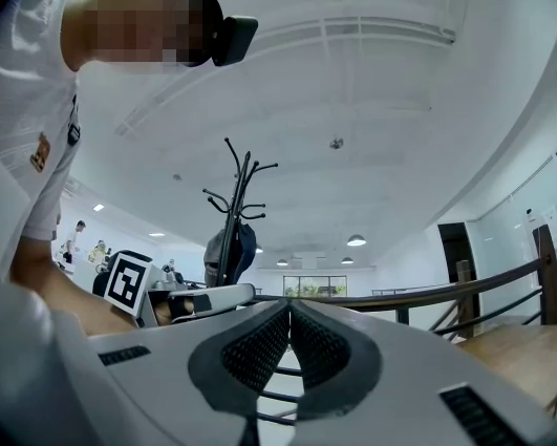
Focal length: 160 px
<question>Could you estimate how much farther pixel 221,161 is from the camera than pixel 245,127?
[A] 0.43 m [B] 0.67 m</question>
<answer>B</answer>
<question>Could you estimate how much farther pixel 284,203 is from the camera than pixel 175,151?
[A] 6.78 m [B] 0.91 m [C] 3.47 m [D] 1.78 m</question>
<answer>D</answer>
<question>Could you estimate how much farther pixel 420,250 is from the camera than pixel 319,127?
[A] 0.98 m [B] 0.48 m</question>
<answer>B</answer>
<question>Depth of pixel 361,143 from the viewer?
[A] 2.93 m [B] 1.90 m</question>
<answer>A</answer>
